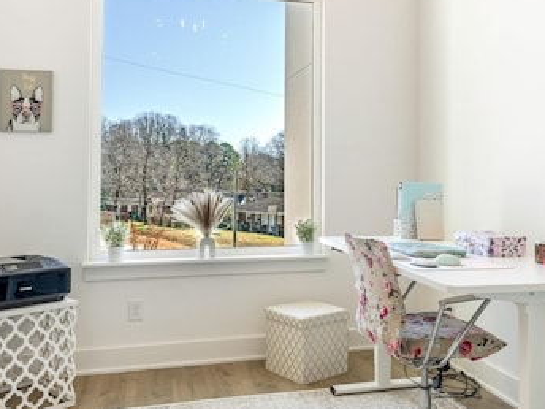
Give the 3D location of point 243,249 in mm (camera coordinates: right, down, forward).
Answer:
(-187, 285, 3400)

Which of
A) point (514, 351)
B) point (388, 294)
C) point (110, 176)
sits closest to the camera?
point (388, 294)

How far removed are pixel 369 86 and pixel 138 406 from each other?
2.32 meters

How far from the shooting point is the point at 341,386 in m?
2.79

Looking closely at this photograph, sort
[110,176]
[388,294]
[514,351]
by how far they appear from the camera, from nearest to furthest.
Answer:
[388,294], [514,351], [110,176]

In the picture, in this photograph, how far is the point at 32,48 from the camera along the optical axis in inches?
116

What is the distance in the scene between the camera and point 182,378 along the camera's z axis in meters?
2.98

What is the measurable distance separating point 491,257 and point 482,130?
3.09ft

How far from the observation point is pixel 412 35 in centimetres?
350

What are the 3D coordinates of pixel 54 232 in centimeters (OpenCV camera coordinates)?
(-122, 15, 298)

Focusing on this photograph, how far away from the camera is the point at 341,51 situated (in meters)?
3.39

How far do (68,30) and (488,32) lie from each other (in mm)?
2297

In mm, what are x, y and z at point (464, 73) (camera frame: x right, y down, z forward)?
(1090, -742, 3006)

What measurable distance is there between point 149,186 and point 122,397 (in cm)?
122

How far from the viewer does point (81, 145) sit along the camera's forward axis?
3.02 meters

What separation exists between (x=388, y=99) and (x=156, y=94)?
1495 mm

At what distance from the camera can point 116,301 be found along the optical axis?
3.07 m

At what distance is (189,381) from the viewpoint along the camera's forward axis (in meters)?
2.93

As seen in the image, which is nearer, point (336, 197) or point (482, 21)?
point (482, 21)

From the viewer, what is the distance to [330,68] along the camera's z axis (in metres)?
3.38

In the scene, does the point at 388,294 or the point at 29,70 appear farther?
the point at 29,70

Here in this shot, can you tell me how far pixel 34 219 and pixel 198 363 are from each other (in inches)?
49.4
